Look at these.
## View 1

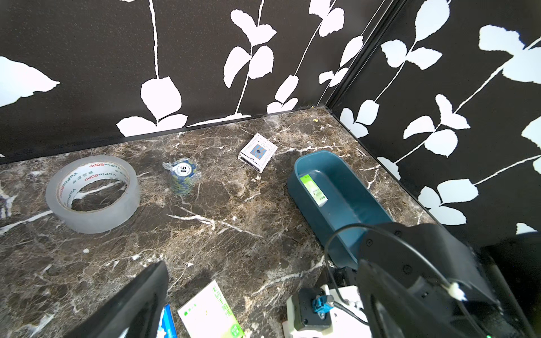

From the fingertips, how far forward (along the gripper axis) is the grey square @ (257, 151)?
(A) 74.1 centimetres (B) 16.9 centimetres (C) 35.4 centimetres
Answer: (C) 35.4 centimetres
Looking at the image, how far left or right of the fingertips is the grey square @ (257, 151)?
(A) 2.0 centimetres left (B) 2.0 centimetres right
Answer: (A) 2.0 centimetres left
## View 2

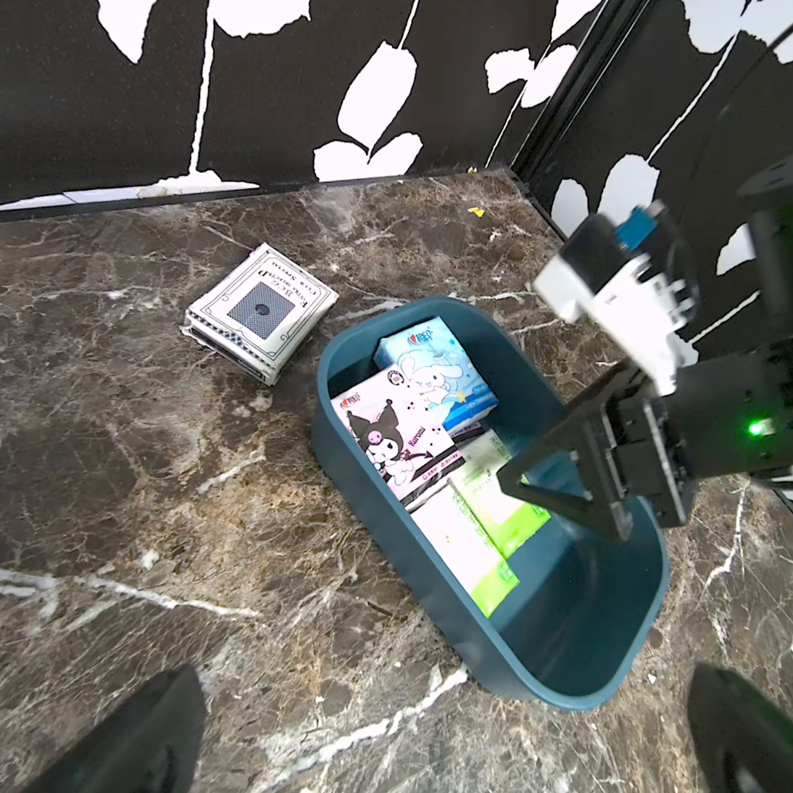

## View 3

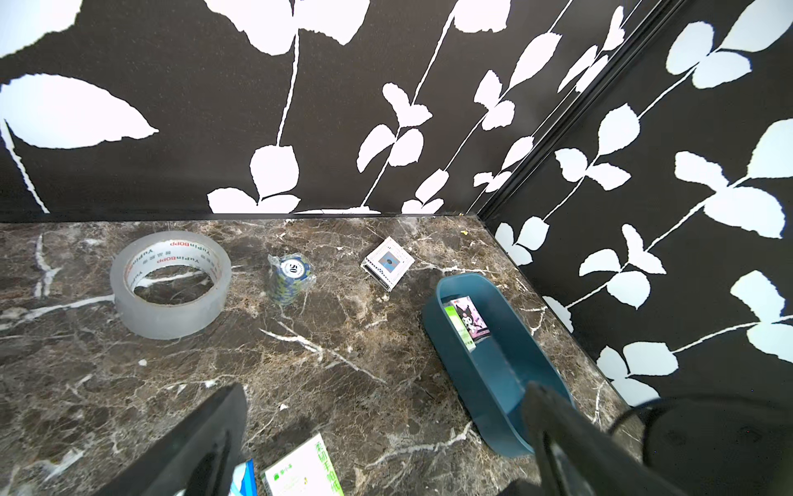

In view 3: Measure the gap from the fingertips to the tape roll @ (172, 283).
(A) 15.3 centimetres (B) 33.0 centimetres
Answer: (B) 33.0 centimetres
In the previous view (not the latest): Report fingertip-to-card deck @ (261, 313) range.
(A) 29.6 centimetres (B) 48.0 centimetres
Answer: (A) 29.6 centimetres
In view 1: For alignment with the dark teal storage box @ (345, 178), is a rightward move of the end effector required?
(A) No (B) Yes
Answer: (B) Yes
